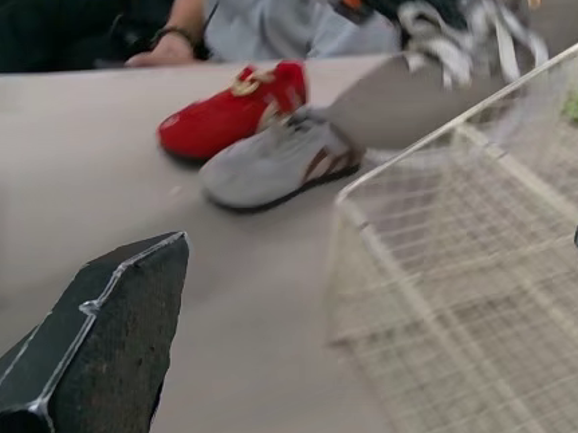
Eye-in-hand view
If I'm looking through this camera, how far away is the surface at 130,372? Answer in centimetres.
Looks like 7.7 centimetres.
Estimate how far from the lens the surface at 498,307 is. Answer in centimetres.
Estimated at 33.9 centimetres.
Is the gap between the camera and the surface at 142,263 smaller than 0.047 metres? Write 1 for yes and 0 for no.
0
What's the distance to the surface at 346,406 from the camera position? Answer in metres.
It's roughly 0.284 metres from the lens.
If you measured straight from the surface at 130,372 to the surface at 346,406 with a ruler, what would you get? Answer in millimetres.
Around 228 millimetres, point to point.
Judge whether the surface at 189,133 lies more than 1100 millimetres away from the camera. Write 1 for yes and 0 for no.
0
